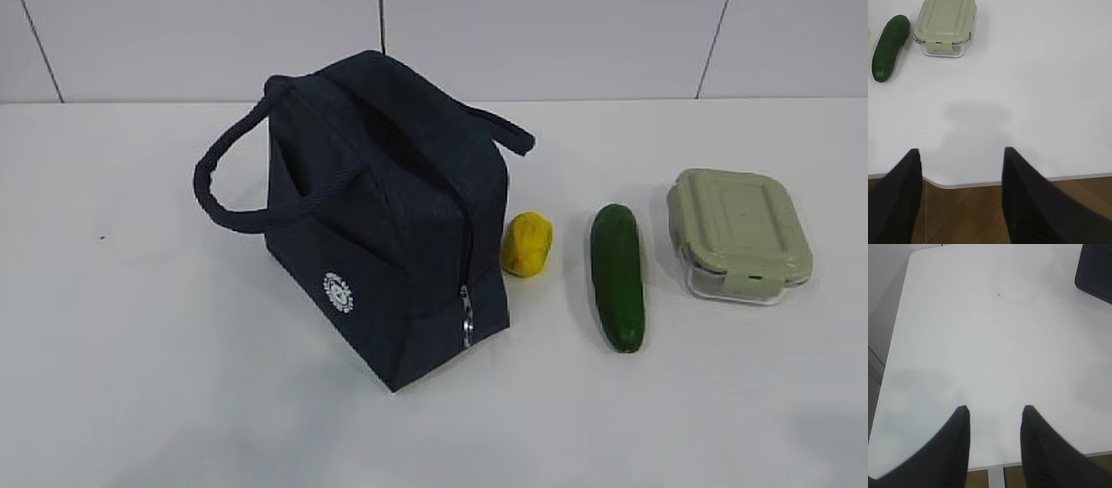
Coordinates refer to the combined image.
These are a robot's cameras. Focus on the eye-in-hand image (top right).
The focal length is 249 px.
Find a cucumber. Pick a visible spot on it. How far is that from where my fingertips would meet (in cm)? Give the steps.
Where the fingertips would meet: pixel (960, 164), depth ≈ 12.1 cm
Cucumber: pixel (890, 47), depth ≈ 45.4 cm
Ahead = object depth - fingertip depth = 45.4 - 12.1 = 33.3 cm
Right of the fingertips ≈ -12.9 cm
Down from the fingertips ≈ -14.3 cm
Distance = √(ahead² + right² + down²) = √(33.3² + (-12.9)² + (-14.3)²) = 38.5 cm
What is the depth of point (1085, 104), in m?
0.409
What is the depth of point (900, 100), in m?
0.426
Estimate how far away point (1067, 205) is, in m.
0.073
